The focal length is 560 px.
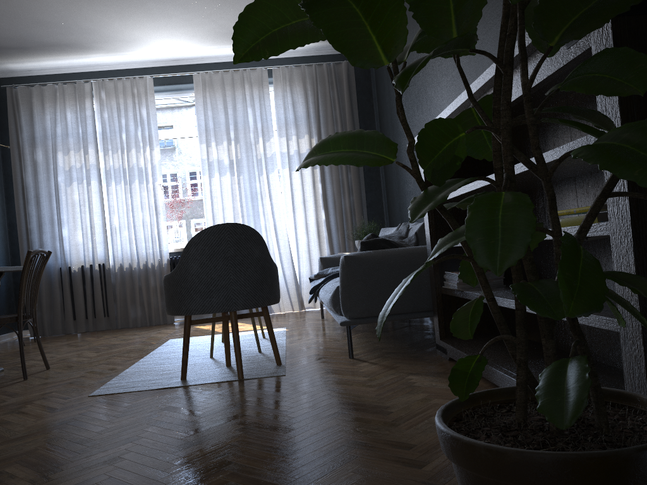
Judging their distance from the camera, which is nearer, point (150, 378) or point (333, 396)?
point (333, 396)

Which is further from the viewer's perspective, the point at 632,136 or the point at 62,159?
the point at 62,159

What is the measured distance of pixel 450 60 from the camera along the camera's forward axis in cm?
370

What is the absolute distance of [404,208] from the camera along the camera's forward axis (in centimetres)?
554

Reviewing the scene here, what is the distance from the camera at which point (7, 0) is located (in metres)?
4.73

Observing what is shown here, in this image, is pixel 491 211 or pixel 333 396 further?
pixel 333 396

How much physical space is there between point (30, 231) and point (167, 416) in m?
4.77

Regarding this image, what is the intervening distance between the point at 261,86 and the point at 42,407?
4499mm

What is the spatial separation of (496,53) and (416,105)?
5.78ft

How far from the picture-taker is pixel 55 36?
552 centimetres

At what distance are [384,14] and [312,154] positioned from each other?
11.9 inches

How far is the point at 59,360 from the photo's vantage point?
4192 millimetres

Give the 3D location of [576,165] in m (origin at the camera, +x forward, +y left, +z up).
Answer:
(1.81, -0.82, 0.28)

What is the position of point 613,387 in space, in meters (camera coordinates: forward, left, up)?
(1.79, -0.93, -0.44)

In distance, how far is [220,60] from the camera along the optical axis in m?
6.48

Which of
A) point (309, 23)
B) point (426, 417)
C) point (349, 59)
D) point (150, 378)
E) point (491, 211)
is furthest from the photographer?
point (150, 378)

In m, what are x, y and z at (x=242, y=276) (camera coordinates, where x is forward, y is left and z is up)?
(2.91, 0.42, -0.13)

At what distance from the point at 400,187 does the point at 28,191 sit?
409 cm

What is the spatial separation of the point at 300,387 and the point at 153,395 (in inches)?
29.1

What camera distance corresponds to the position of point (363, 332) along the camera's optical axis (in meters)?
4.17

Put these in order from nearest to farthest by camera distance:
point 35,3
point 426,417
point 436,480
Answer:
point 436,480, point 426,417, point 35,3

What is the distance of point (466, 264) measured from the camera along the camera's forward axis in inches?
41.2

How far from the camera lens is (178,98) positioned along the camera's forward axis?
21.9 ft
